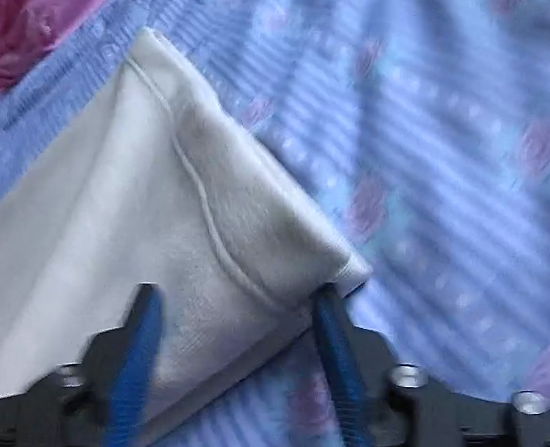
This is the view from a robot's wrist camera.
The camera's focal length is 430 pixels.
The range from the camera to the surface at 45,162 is 0.241 metres.
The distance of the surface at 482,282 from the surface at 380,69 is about 0.088 metres.
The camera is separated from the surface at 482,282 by 0.102 metres.
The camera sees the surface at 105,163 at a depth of 0.186 metres.
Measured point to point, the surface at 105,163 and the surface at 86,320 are 0.072 metres apart.
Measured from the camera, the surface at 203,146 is 0.156 metres away.
